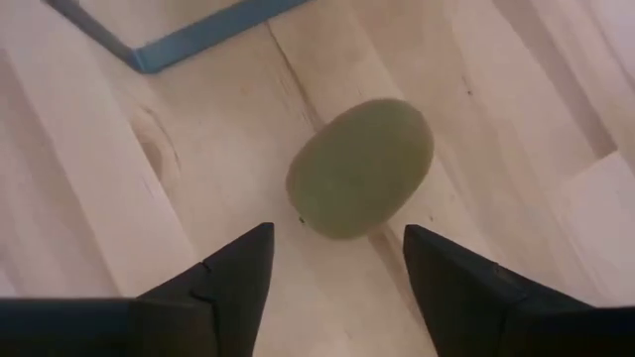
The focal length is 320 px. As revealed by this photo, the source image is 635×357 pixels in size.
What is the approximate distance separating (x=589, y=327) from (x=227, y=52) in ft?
0.59

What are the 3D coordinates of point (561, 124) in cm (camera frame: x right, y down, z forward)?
(13.4, -3.0, 17.3)

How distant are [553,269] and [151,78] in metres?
0.24

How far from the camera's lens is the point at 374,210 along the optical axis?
0.490 feet

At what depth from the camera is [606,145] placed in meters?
0.17

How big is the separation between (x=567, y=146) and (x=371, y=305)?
0.14 m

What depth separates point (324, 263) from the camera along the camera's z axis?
16.6 cm

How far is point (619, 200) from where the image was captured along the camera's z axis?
0.558 ft

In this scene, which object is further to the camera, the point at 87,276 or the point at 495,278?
the point at 87,276

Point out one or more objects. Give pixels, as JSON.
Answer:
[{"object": "olive-brown fruit", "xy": [359, 169]}]

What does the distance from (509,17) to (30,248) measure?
11.22 inches

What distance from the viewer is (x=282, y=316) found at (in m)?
0.16

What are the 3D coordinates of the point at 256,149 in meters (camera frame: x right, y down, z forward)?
(-0.031, -0.016, 0.170)

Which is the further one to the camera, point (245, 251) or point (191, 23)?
point (191, 23)

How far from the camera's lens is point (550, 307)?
5.6 centimetres

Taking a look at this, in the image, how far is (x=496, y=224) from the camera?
0.554ft

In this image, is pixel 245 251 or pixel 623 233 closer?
pixel 245 251

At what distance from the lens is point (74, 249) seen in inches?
6.48
